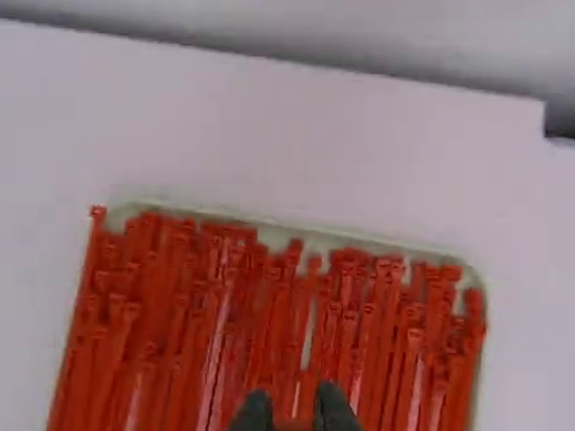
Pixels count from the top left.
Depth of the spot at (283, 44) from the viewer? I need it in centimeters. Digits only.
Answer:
37.8
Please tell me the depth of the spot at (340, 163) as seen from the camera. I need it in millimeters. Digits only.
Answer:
351
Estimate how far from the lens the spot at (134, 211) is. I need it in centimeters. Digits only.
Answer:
33.6
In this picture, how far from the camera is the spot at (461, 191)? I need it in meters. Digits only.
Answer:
0.348
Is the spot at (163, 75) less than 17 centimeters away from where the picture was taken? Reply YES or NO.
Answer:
NO
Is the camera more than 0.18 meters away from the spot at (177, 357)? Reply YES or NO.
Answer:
YES
